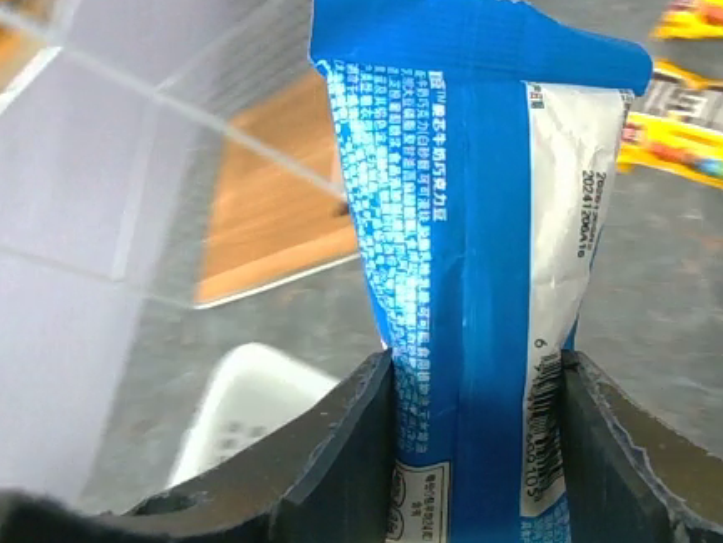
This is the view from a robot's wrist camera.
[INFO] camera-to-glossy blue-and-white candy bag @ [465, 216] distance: 118 mm
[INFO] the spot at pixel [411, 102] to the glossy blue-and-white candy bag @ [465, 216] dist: 20 mm
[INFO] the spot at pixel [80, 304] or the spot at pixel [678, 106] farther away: The spot at pixel [80, 304]
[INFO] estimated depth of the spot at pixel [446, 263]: 120 mm
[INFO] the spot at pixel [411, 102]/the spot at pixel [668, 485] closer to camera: The spot at pixel [668, 485]
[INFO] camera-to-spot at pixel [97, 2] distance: 830 mm
